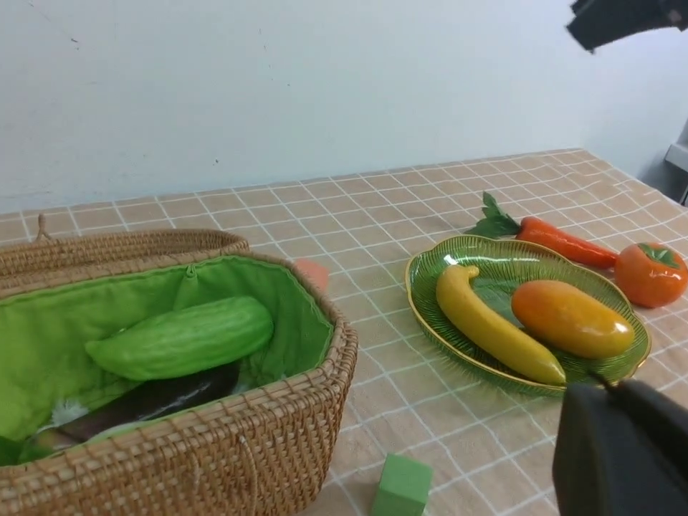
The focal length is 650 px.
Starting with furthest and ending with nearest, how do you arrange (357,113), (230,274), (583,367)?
(357,113) → (583,367) → (230,274)

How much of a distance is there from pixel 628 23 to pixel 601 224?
0.578 meters

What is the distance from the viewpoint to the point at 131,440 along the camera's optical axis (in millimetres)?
345

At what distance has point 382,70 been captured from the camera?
2.830 feet

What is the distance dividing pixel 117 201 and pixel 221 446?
0.487 meters

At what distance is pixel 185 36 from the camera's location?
705 mm

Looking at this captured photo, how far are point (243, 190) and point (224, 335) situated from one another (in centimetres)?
41.4

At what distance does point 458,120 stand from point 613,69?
320 mm

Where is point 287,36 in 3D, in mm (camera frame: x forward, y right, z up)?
(764, -66, 259)

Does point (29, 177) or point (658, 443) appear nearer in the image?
point (658, 443)

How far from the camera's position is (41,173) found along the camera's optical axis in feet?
2.337

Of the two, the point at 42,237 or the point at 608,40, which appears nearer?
the point at 608,40

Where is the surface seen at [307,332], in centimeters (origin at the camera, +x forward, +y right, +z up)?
(46.2, -2.6, -5.4)

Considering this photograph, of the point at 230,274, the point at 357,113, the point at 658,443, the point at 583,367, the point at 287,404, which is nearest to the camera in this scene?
the point at 658,443

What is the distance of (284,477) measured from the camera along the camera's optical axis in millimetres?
418

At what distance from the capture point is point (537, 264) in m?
0.720

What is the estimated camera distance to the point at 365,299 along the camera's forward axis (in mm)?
693

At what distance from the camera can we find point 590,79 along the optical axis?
1.083m

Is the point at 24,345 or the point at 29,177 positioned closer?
the point at 24,345

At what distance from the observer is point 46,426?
0.453 m

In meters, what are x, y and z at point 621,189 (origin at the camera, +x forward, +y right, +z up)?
(1.066, 0.458, 0.113)

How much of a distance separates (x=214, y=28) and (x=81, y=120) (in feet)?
0.573

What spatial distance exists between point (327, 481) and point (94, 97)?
0.469 metres
